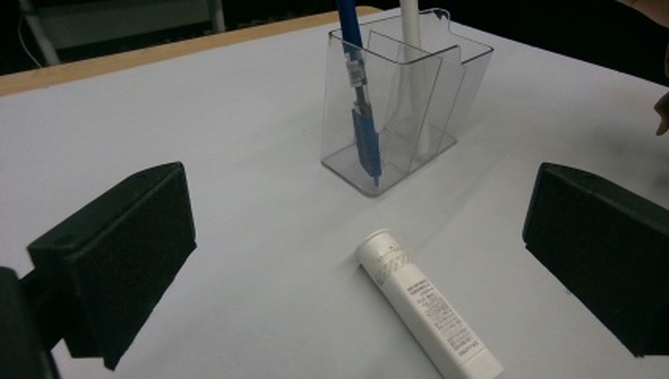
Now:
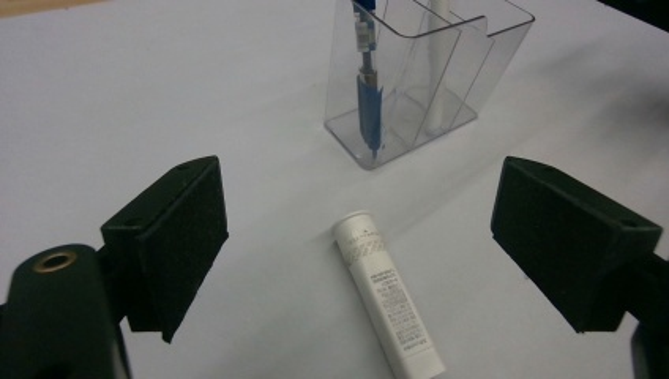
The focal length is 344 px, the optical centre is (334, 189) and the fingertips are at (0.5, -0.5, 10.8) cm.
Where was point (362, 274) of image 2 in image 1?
[397, 289]
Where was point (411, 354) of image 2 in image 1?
[467, 358]
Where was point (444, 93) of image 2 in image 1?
[430, 120]
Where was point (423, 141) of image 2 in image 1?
[416, 166]
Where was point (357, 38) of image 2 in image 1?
[349, 75]
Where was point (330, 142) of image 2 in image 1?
[330, 177]
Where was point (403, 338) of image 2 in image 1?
[455, 344]
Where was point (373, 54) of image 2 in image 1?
[365, 88]
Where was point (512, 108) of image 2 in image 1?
[483, 132]
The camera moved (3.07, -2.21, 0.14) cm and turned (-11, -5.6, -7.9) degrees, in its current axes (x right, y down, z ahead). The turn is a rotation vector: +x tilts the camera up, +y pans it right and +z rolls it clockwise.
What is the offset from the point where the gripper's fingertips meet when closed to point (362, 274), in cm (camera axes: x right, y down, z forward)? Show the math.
Match in image 1: (397, 289)
Lens distortion: small
With the camera's turn undone = (397, 289) rotated by (11, 5.6, 7.9) degrees = (420, 232)
Disparity in x = 420 - 362 = 58 px
Pixels from centre = 420 - 334 = 86 px
Depth = (focal length * move right - pixels from centre * move ahead) / disparity = (344 * 3.07 - 86 * 0.14) / 58 = (1056.08 - 12.04) / 58 = 1044.04 / 58 = 18.0 cm
Right of the camera = (x - centre x) * depth / focal length = (362 - 334) * 18.0 / 344 = 1.5 cm
Down from the camera = (y - centre y) * depth / focal length = (274 - 189) * 18.0 / 344 = 4.4 cm
Offset = (right, down, depth) - fingertips = (1.5, 4.4, 18.0) - (0.5, -0.5, 10.8) = (1.0, 4.9, 7.2) cm
Between the fingers? no
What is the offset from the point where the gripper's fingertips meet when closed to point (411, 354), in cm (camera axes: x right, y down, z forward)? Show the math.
Match in image 1: (467, 358)
Lens distortion: small
With the camera's turn undone = (467, 358) rotated by (11, 5.6, 7.9) degrees = (476, 305)
Disparity in x = 476 - 411 = 65 px
Pixels from centre = 476 - 334 = 142 px
Depth = (focal length * move right - pixels from centre * move ahead) / disparity = (344 * 3.07 - 142 * 0.14) / 65 = (1056.08 - 19.88) / 65 = 1036.2 / 65 = 15.9 cm
Right of the camera = (x - centre x) * depth / focal length = (411 - 334) * 15.9 / 344 = 3.6 cm
Down from the camera = (y - centre y) * depth / focal length = (354 - 189) * 15.9 / 344 = 7.6 cm
Offset = (right, down, depth) - fingertips = (3.6, 7.6, 15.9) - (0.5, -0.5, 10.8) = (3.1, 8.1, 5.1) cm
Between the fingers? no
